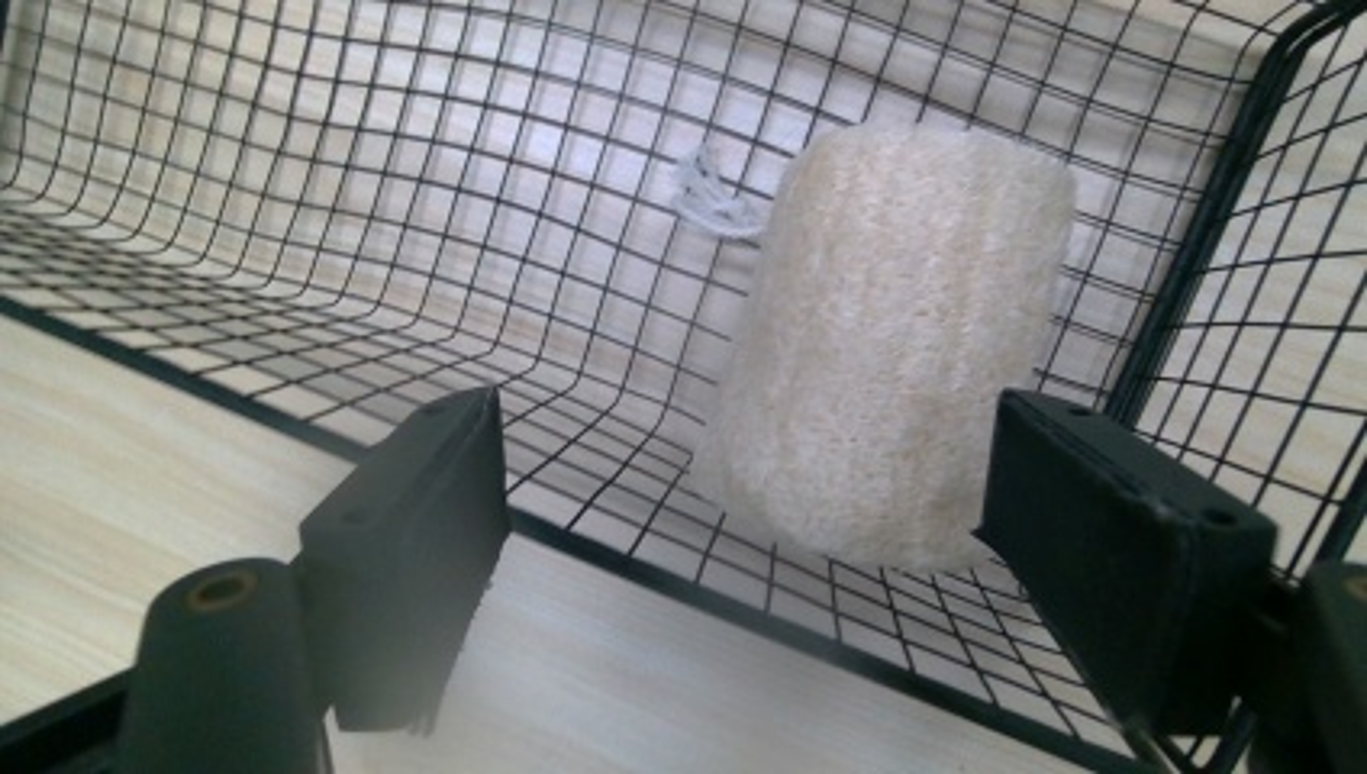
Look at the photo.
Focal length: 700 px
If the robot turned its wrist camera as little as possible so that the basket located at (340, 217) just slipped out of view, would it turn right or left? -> right
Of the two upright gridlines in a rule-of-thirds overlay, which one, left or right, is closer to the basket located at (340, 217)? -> left
